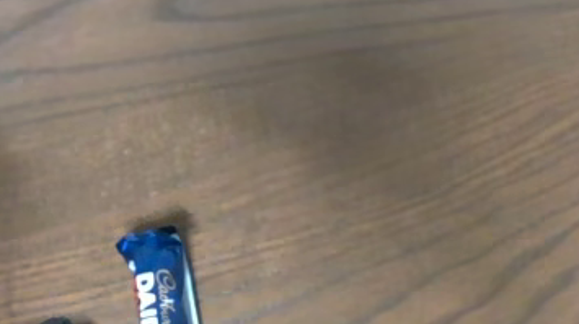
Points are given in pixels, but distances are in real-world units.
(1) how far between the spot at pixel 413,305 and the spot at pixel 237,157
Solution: 0.136 meters
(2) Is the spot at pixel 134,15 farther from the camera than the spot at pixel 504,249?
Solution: Yes
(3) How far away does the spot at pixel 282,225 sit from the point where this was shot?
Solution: 0.312 meters
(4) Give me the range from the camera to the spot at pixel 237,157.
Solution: 0.327 meters
